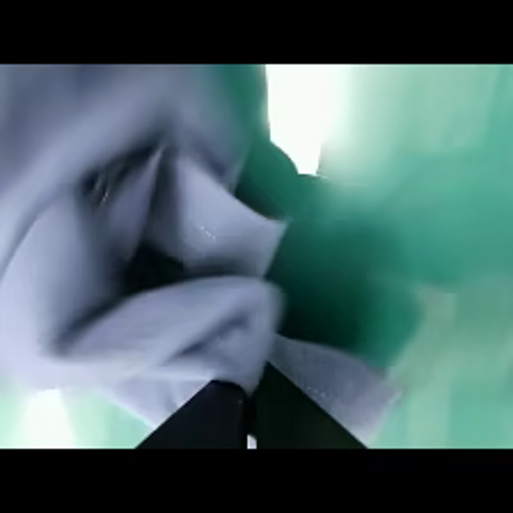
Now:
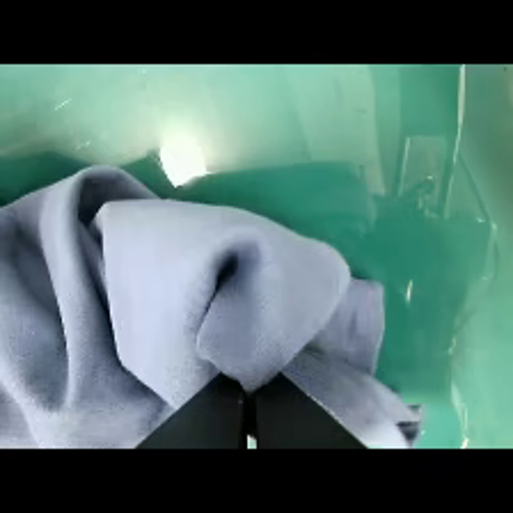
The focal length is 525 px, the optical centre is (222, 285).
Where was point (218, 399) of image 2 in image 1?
on the gripper
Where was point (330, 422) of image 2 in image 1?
on the gripper
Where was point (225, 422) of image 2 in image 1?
on the gripper
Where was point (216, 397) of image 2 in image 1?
on the gripper
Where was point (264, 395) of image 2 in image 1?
on the gripper
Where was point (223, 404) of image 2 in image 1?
on the gripper
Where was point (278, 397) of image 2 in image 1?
on the gripper
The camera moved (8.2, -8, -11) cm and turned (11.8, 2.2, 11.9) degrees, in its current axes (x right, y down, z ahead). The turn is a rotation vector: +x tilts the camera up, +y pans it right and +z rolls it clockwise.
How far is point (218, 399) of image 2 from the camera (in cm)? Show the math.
In image 1: it moves with the camera, so can't triangulate
Depth ≈ 15.3 cm
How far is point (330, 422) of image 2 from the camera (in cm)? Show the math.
In image 1: it moves with the camera, so can't triangulate
Depth ≈ 13.9 cm
